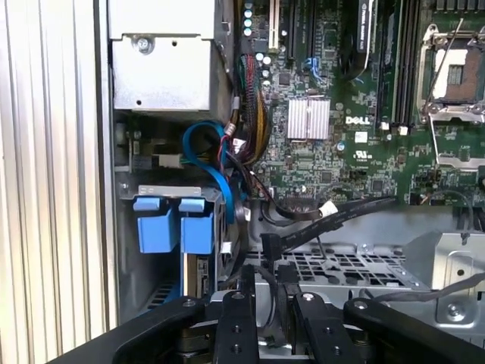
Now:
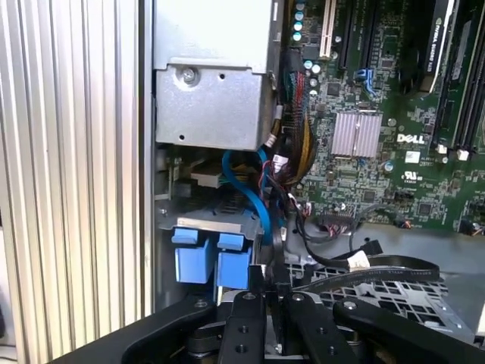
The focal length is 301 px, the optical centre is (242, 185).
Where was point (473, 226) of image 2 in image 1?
[420, 197]
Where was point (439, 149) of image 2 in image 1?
[382, 126]
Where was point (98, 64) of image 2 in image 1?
[58, 67]
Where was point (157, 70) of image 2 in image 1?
[113, 40]
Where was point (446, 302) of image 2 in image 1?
[405, 268]
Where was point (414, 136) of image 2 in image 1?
[360, 118]
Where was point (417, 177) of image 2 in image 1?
[367, 155]
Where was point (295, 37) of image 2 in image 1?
[246, 32]
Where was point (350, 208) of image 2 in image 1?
[310, 190]
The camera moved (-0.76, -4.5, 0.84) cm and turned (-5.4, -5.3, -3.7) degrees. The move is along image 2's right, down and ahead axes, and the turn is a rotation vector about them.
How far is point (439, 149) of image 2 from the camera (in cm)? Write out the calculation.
Match in image 1: (382, 126)
Lens distortion: small
Without the rotation = (382, 126) rotated by (5.4, 5.3, 3.7) degrees = (426, 103)
Disparity in y = 103 − 149 = -46 px
Pixels from centre = 103 − 185 = -82 px
Depth = (focal length × move down − pixels from centre × move ahead) ÷ disparity = (301 × (-4.5) − (-82) × 0.84) ÷ (-46) = (-1354.5 − (-68.88)) ÷ (-46) = -1285.62 ÷ (-46) = 27.9 cm
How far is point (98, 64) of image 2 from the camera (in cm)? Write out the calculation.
Match in image 1: (58, 67)
Lens distortion: small
Without the rotation = (58, 67) rotated by (5.4, 5.3, 3.7) degrees = (96, 29)
Disparity in y = 29 − 64 = -35 px
Pixels from centre = 29 − 185 = -156 px
Depth = (focal length × move down − pixels from centre × move ahead) ÷ disparity = (301 × (-4.5) − (-156) × 0.84) ÷ (-35) = (-1354.5 − (-131.04)) ÷ (-35) = -1223.46 ÷ (-35) = 35.0 cm
